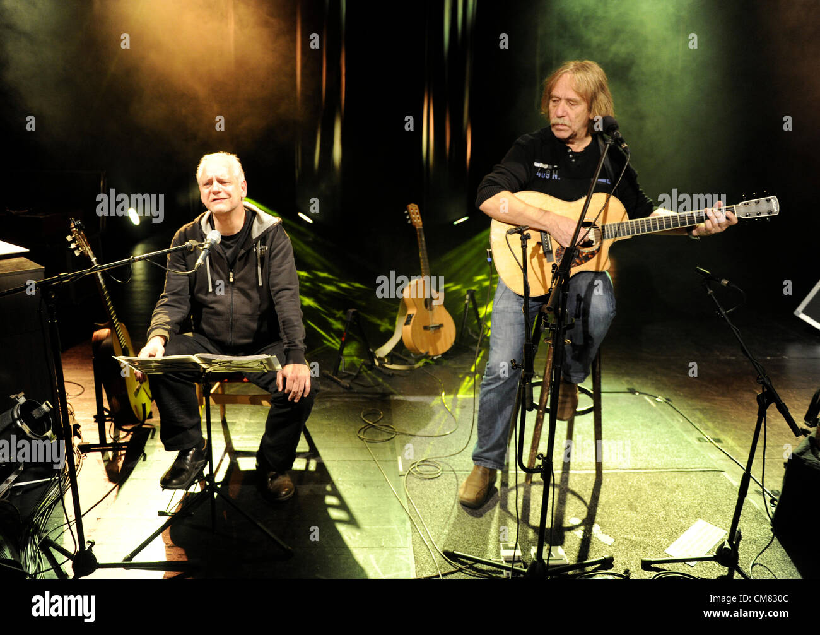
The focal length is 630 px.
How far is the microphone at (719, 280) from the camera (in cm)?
247.3
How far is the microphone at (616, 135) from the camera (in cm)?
227.9
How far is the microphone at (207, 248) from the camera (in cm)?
267.8
